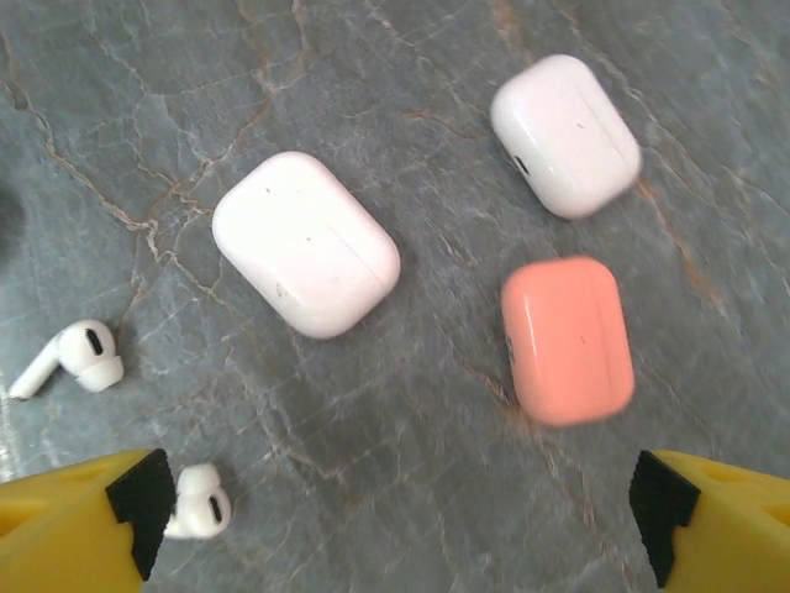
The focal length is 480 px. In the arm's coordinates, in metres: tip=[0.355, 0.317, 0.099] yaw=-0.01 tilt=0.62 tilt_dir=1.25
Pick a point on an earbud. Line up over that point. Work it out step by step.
Earbud: at (80, 356)
Where the gripper would land: (352, 422)
Offset right in the picture ≈ -0.083 m
Offset up in the picture ≈ 0.023 m
Picture right, in the arm's axes = (cos(yaw), sin(yaw)) = (cos(-0.01), sin(-0.01)) = (1.000, -0.010)
Picture up, in the arm's axes = (-sin(yaw), cos(yaw)) = (0.010, 1.000)
Move = offset right · picture right + offset up · picture up = -0.083 · (1.000, -0.010) + 0.023 · (0.010, 1.000) = (-0.083, 0.024) m
Target = tip + move = (0.355, 0.317) + (-0.083, 0.024) = (0.272, 0.341) m
Distance to move = √((-0.083)² + 0.024²) = 0.086 m
Lined up already (within 0.02 m)? 0.086 ≥ 0.02, so no
